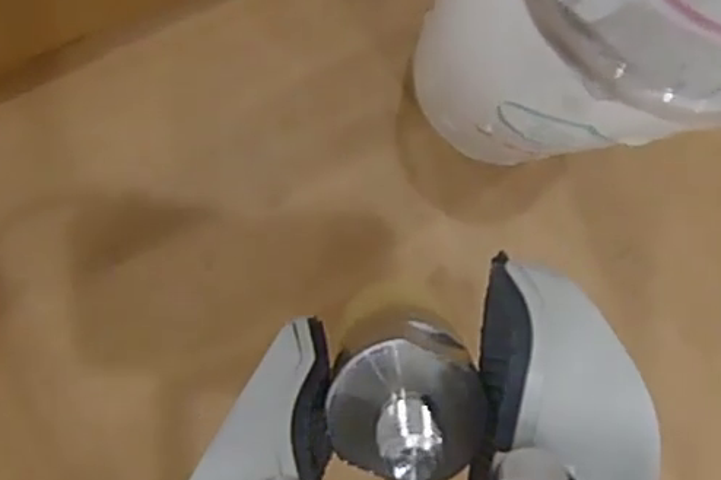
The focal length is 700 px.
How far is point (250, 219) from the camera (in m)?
0.15
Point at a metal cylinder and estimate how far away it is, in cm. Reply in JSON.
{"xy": [418, 380], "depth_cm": 10.6}
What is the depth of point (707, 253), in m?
0.17
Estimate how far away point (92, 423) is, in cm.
15.8
